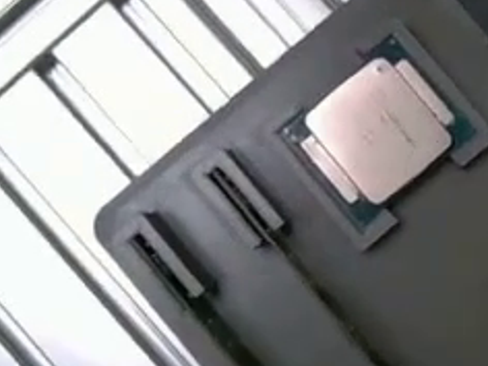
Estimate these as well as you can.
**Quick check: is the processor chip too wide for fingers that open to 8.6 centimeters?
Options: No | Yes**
No

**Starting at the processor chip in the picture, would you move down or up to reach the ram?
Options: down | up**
down

